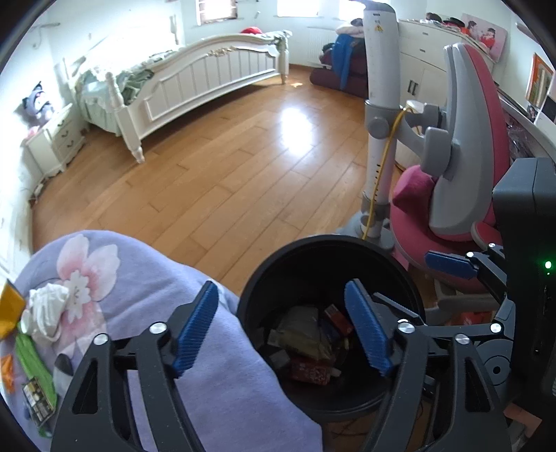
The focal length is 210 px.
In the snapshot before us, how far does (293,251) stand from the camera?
31.1 centimetres

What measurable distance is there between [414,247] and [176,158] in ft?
4.326

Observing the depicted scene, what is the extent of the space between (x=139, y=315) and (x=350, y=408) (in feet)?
0.856

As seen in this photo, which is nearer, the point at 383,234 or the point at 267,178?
the point at 383,234

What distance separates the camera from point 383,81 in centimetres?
32.6

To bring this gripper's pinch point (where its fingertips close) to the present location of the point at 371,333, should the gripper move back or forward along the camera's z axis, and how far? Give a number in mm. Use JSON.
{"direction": "back", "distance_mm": 53}

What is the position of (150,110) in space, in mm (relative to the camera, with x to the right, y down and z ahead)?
(-843, -802, 1056)

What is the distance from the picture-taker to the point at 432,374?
0.065 m

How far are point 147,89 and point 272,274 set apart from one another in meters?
1.413

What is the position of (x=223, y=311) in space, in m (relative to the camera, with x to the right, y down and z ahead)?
(-0.045, 0.065, 0.164)

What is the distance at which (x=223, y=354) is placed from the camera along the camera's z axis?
135 millimetres

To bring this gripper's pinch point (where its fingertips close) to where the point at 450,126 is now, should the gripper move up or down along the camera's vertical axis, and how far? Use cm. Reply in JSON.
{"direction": "up", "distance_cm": 28.5}

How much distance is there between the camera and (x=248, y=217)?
0.901 m

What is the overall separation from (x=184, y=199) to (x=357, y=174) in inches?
35.65

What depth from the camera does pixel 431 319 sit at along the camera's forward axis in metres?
0.496

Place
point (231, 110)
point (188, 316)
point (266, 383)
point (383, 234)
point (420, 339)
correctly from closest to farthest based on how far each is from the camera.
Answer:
point (420, 339)
point (188, 316)
point (266, 383)
point (383, 234)
point (231, 110)

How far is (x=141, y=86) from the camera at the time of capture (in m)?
0.882

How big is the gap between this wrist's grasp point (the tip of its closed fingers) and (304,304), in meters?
0.411

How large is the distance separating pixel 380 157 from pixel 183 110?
1452 millimetres

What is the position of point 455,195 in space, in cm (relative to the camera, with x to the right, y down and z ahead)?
(32.1, -6.8, 29.1)

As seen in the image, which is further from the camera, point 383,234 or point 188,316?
point 383,234

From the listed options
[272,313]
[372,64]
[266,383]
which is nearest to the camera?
[266,383]

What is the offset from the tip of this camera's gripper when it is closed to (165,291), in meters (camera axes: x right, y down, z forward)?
(-0.096, 0.015, 0.030)

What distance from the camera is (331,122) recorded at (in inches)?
57.13

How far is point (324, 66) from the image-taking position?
1867 millimetres

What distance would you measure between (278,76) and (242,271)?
2.561m

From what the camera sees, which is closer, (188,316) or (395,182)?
(188,316)
